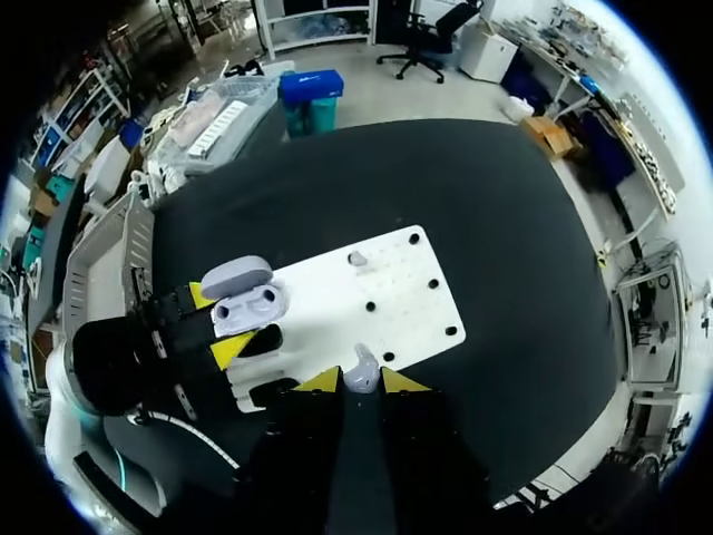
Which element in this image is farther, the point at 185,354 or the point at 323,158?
the point at 323,158

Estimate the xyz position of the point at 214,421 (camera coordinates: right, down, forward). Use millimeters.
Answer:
(-203, 196, 234)

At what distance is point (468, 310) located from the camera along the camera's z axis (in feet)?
0.913

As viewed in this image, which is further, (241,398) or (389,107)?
(389,107)

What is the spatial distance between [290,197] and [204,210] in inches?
6.03

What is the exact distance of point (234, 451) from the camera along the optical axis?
22.5cm

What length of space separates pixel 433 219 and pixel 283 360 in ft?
0.875

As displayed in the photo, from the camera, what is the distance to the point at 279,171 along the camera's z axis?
0.323 m

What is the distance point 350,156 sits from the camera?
0.330 m

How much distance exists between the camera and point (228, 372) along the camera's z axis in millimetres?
245

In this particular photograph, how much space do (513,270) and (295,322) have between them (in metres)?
0.306

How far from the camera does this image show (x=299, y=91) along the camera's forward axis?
868mm

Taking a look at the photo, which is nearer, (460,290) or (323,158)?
(460,290)

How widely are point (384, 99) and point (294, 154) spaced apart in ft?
5.307

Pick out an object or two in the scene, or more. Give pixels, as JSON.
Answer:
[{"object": "small glossy whitish earbud", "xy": [359, 368]}]

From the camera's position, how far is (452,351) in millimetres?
266

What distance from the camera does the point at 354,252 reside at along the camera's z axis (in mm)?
251

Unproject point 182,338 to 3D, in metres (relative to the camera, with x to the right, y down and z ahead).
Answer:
(-0.133, 0.043, 0.133)
